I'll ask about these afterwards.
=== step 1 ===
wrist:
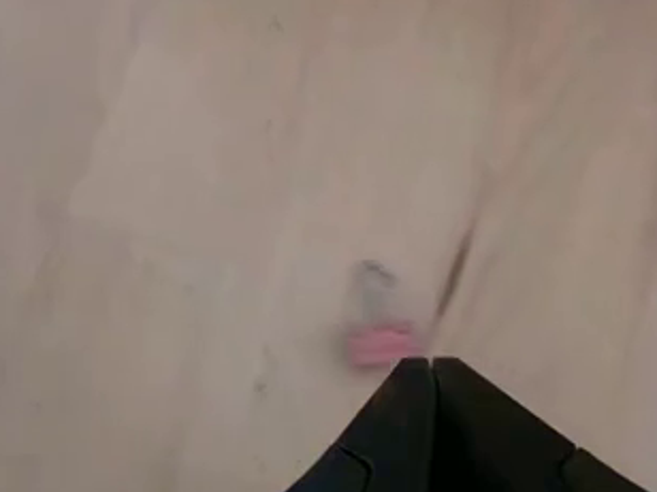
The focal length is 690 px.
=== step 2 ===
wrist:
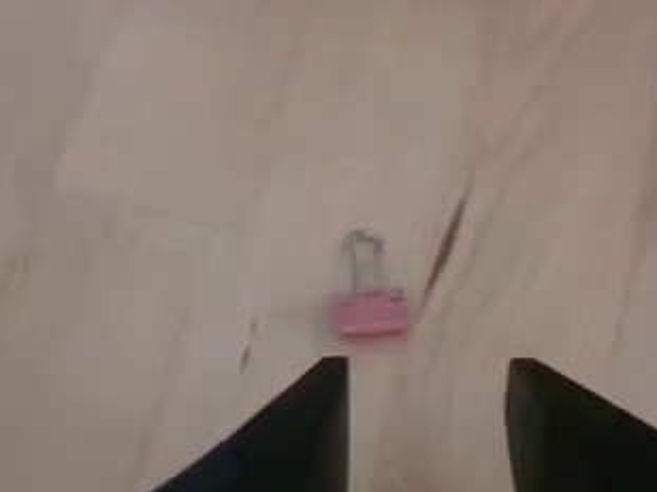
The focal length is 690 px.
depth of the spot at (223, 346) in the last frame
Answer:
Roughly 15.8 cm.
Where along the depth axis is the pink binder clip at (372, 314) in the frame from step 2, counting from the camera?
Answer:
It's about 15.9 cm away.
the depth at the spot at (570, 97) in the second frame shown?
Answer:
Estimated at 17.6 cm.
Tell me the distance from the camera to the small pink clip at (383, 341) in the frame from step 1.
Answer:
16.4 cm.
